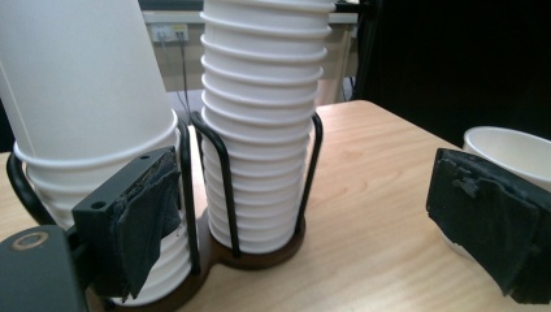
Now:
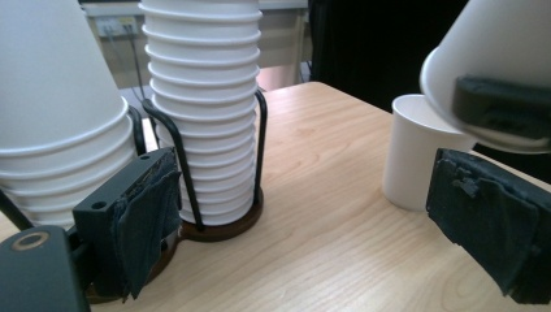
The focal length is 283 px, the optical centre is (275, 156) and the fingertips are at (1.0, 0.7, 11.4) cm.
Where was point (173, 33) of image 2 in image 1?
[234, 45]
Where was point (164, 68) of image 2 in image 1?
[219, 82]
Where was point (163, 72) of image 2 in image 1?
[217, 86]
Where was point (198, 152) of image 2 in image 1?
[244, 175]
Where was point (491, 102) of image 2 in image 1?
out of view
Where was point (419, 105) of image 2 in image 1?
[494, 141]
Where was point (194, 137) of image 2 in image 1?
[242, 158]
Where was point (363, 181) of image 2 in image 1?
[417, 218]
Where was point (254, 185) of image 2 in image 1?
[297, 213]
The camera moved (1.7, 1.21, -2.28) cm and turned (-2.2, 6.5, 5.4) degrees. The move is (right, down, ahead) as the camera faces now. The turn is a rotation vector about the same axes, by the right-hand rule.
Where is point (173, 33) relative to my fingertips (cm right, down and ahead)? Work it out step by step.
Match in image 1: (234, 45)
Lens distortion: small
Corrected for the turn = (234, 45) rotated by (2.2, -6.5, -5.4) degrees = (188, 35)
Disparity in x = 188 − 173 = 15 px
Pixels from centre = 188 − 275 = -87 px
Depth = (focal length × move right − pixels from centre × move ahead) / disparity = (283 × 1.7 − (-87) × (-2.28)) / 15 = (481.1 − 198.36) / 15 = 282.74 / 15 = 18.8 cm
Right of the camera = (x − centre x) × depth / focal length = (173 − 275) × 18.8 / 283 = -6.8 cm
Down from the camera = (y − centre y) × depth / focal length = (33 − 156) × 18.8 / 283 = -8.2 cm
Offset = (right, down, depth) − fingertips = (-6.8, -8.2, 18.8) − (1.0, 0.7, 11.4) = (-7.8, -8.9, 7.4) cm
Would closing now pinch that exact spot? no
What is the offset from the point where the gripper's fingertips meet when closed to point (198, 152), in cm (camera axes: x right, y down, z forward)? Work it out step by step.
Match in image 1: (244, 175)
Lens distortion: small
Corrected for the turn = (244, 175) rotated by (2.2, -6.5, -5.4) degrees = (213, 169)
Disparity in y = 169 − 152 = 17 px
Pixels from centre = 169 − 156 = 13 px
Depth = (focal length × move down − pixels from centre × move ahead) / disparity = (283 × 1.21 − 13 × (-2.28)) / 17 = (342.43 − (-29.64)) / 17 = 372.07 / 17 = 21.9 cm
Right of the camera = (x − centre x) × depth / focal length = (198 − 275) × 21.9 / 283 = -6.0 cm
Down from the camera = (y − centre y) × depth / focal length = (152 − 156) × 21.9 / 283 = -0.3 cm
Offset = (right, down, depth) − fingertips = (-6.0, -0.3, 21.9) − (1.0, 0.7, 11.4) = (-7.0, -1.0, 10.5) cm
Would closing now pinch that exact spot? no
